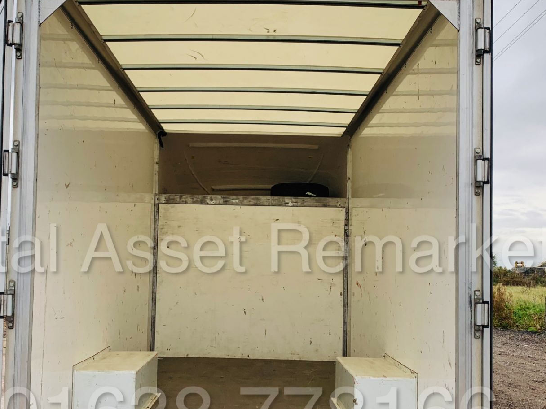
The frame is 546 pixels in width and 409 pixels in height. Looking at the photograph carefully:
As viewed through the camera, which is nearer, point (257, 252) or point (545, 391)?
point (257, 252)

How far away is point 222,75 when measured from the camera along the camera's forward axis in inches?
165

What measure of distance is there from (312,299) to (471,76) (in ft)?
10.9

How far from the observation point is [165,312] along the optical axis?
5204mm

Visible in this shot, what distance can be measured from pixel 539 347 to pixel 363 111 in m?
8.28

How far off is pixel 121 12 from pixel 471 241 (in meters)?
2.27

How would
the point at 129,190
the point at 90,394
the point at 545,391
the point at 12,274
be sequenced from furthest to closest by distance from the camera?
the point at 545,391, the point at 129,190, the point at 90,394, the point at 12,274

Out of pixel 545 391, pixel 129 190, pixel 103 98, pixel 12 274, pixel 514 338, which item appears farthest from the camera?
pixel 514 338

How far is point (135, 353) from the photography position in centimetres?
380

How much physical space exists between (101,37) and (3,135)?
1525 millimetres

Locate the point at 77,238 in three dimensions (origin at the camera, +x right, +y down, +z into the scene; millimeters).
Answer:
(-1110, 192, 3096)

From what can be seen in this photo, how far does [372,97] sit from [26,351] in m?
3.22

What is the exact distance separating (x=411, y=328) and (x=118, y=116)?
251 cm

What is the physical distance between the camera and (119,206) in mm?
4042

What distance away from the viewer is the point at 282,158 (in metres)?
5.90

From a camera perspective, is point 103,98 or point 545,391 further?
point 545,391

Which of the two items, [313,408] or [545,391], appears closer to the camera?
[313,408]

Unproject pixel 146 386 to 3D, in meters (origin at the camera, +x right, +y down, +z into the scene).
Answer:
(-0.82, 1.19, 3.51)

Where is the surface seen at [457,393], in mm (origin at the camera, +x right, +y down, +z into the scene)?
(725, 744, 2172)

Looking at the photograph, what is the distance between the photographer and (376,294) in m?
4.24

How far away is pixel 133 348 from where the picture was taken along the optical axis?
15.0 ft

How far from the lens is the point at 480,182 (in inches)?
86.8

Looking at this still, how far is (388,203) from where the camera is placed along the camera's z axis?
3921 mm
